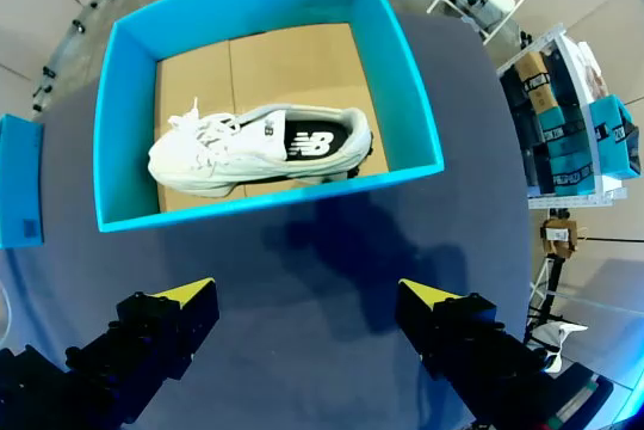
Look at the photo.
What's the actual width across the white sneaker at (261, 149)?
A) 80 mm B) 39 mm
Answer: A
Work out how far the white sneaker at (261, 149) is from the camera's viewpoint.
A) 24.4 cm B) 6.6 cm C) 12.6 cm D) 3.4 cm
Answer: A
